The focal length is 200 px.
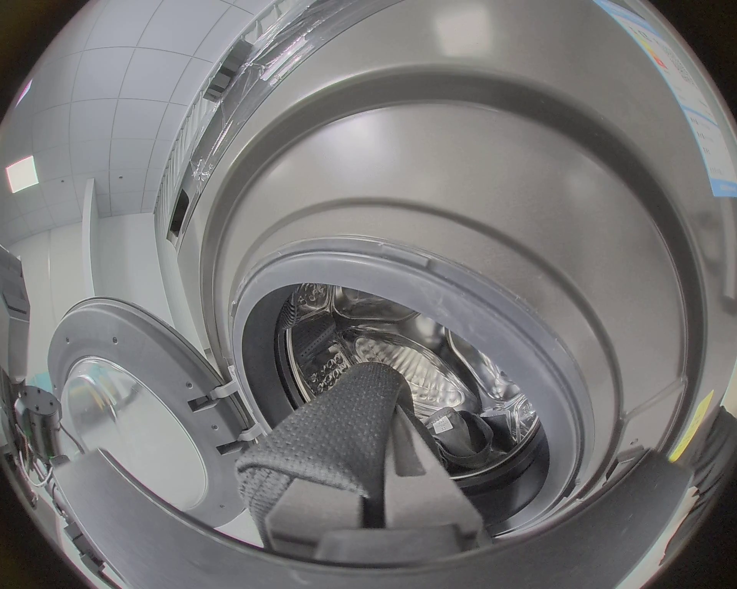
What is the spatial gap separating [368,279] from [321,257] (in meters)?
0.028

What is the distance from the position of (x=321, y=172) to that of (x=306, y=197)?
0.016 meters

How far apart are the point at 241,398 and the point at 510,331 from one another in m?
0.323

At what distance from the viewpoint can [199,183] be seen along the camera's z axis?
144 millimetres

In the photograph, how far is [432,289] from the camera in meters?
0.074

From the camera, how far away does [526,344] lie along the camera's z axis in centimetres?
6.1

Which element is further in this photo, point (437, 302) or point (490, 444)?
point (490, 444)

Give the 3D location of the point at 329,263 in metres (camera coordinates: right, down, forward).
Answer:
(-0.019, -0.014, 0.094)

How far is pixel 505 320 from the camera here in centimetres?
6.4

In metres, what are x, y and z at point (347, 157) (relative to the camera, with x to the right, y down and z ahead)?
(-0.010, -0.063, 0.081)

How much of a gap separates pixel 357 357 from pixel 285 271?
1.492 feet

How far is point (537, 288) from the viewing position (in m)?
0.060

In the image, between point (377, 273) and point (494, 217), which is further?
point (377, 273)

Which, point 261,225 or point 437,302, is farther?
point 261,225

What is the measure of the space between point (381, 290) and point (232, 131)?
0.521ft

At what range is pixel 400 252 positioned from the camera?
7.9 cm

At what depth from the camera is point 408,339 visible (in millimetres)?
414

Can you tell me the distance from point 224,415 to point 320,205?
296mm

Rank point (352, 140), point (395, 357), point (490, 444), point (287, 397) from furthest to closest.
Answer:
point (395, 357) > point (287, 397) > point (490, 444) > point (352, 140)

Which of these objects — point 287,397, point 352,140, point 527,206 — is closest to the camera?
point 527,206

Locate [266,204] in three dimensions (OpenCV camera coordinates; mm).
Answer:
(-69, -59, 117)

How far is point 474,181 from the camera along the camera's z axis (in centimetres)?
6.0

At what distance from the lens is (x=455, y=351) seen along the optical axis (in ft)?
1.215
